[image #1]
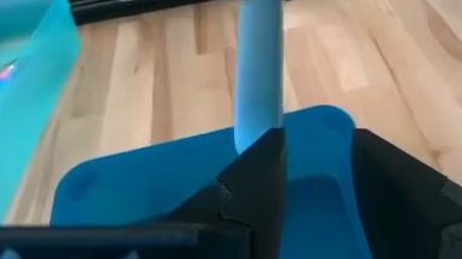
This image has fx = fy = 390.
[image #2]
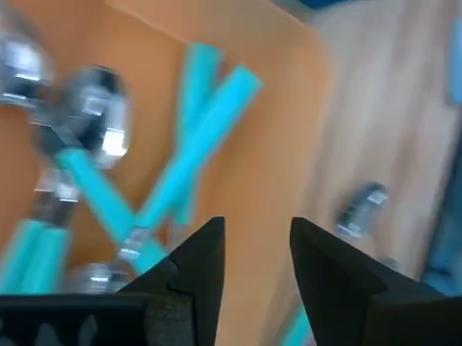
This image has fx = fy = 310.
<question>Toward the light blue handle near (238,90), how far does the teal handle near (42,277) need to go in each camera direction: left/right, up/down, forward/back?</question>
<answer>98 mm right, then 103 mm up, then 41 mm forward.</answer>
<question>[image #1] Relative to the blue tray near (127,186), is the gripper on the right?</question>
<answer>Yes.</answer>
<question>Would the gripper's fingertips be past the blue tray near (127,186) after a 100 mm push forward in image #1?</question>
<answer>No.</answer>
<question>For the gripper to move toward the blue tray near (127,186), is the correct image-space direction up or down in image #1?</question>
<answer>Down.</answer>
